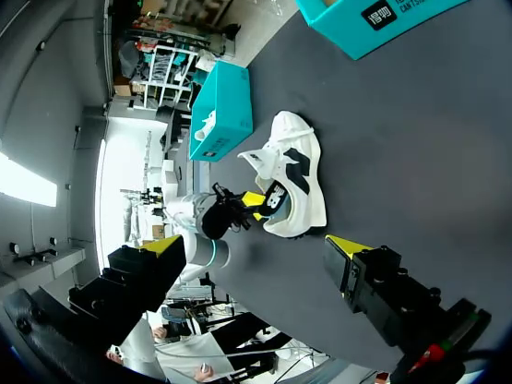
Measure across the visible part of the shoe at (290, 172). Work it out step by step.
Physical span ≈ 13.4 cm
Edge pixels: (257, 185), (317, 163)
Span in pixels = √((317 − 257)² + (185 − 163)²) = 64 px
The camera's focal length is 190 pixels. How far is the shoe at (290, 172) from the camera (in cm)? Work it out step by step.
Distance = focal length × physical span / span in pixels = 190 × 13.4 / 64 = 39.8 cm
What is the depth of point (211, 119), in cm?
75.1
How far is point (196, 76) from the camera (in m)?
3.57
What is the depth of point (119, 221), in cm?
380.5
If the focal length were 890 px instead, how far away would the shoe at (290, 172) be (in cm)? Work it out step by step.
Distance = focal length × physical span / span in pixels = 890 × 13.4 / 64 = 186.3 cm
